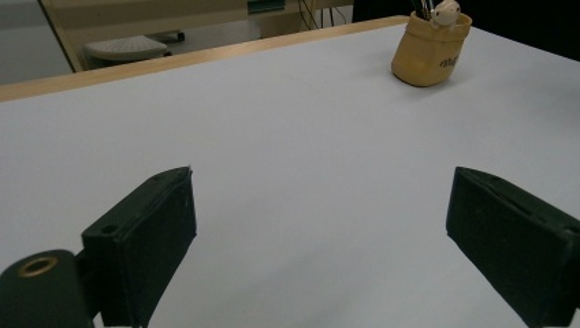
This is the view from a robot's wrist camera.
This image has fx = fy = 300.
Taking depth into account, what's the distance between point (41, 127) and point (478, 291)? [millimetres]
400 millimetres.
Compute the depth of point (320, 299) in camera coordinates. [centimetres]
17.8 centimetres.
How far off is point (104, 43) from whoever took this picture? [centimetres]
168.1 centimetres.
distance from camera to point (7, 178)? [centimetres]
24.2 centimetres.
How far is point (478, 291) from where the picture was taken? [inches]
7.3 inches.
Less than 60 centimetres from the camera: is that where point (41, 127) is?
Yes.
